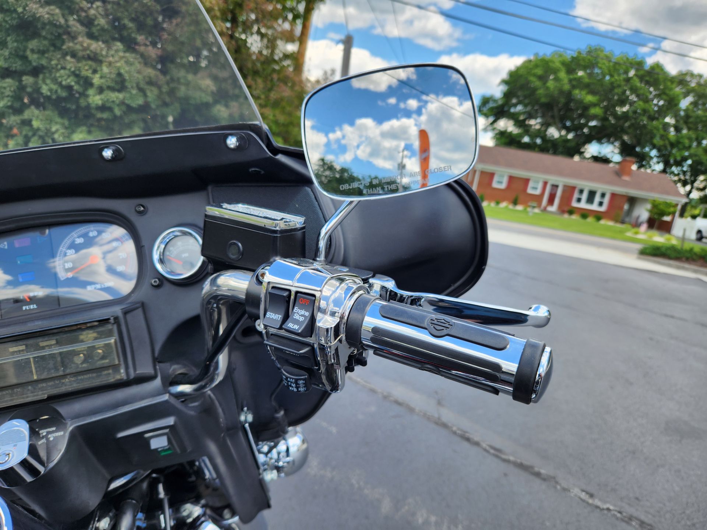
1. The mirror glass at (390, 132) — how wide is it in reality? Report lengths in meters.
roughly 0.143m
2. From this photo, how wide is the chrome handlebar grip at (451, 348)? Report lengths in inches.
About 1.3in.
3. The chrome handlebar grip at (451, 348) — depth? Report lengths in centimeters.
Roughly 31.2cm from the viewpoint.
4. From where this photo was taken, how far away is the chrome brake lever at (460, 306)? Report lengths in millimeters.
Estimated at 369mm.
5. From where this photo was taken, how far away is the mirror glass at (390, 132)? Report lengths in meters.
Approximately 0.453m.
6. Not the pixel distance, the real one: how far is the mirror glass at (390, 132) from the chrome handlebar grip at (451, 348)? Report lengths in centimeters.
Best guess: 21.3cm.
